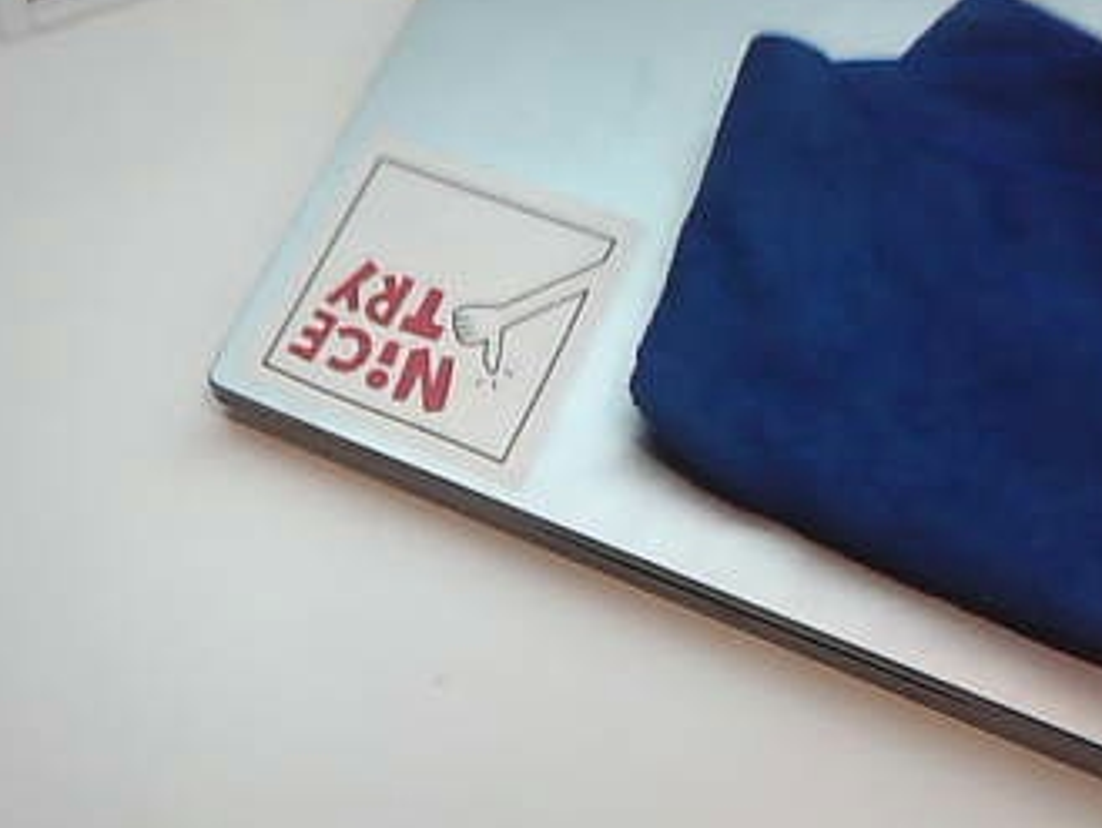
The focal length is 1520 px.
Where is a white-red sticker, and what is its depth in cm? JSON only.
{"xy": [443, 306], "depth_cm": 43.8}
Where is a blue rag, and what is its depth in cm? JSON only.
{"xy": [986, 330], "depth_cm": 39.9}
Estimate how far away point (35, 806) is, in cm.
40.8
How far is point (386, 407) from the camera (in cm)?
42.7
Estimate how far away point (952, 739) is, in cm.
39.5
